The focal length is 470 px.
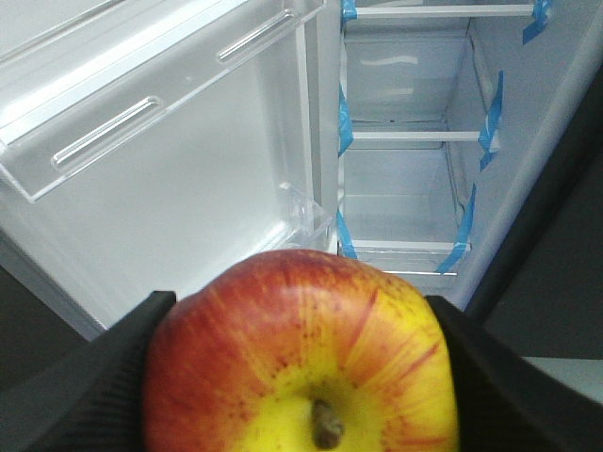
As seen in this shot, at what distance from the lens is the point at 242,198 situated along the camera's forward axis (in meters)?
0.549

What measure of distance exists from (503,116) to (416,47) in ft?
1.071

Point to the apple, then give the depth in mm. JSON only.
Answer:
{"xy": [301, 358], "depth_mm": 88}

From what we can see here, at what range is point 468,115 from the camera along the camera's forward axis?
97.4cm

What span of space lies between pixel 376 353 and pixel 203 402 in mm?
34

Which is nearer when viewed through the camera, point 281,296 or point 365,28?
point 281,296

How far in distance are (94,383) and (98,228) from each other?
1.100 feet

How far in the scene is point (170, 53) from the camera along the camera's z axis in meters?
0.314

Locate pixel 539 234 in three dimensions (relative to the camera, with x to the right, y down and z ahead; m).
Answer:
(0.377, 0.039, 0.735)

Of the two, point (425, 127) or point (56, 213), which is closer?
point (56, 213)

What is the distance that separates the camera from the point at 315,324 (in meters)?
0.089

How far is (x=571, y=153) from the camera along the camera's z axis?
0.623 m

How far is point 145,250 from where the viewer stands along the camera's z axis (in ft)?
1.493

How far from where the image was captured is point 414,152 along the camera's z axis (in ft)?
3.834

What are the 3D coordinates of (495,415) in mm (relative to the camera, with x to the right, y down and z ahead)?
(34, 36, 82)

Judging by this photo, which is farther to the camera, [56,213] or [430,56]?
[430,56]

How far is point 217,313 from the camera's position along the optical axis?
8.9 cm

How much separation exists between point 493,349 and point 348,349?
2.9 centimetres
